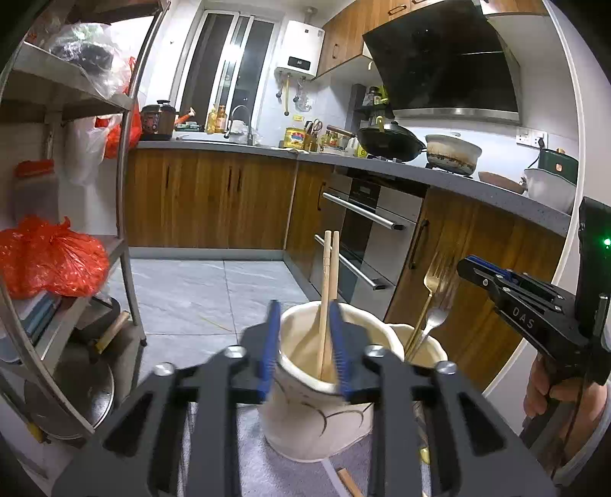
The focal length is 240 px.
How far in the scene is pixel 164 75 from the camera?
47.52 inches

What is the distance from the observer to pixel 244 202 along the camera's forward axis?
1482 millimetres

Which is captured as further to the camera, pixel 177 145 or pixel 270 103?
pixel 270 103

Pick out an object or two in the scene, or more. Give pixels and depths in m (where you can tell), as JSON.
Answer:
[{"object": "oven", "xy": [366, 244], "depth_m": 0.855}, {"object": "steel rack", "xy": [113, 246], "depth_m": 0.522}, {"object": "grey cloth", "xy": [267, 470]}, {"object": "cream ceramic holder", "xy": [316, 416], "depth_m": 0.107}]

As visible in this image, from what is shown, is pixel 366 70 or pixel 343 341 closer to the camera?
pixel 343 341

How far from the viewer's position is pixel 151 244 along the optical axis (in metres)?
1.350

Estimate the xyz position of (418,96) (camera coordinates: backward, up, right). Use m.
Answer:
(-1.026, 0.894, 0.674)

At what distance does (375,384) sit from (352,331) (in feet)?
0.107

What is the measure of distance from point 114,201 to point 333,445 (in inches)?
64.66

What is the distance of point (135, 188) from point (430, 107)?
6.017 feet

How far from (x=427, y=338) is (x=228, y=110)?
2199 millimetres

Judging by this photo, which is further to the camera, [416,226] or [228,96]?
[228,96]

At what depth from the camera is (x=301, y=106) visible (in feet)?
5.982

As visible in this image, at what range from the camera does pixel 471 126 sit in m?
0.857

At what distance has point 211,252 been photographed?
153.4 centimetres

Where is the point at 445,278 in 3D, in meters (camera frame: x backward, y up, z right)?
(-0.216, -0.029, 0.152)

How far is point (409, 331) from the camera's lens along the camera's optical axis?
21.0cm

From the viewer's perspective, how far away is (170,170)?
1219 millimetres
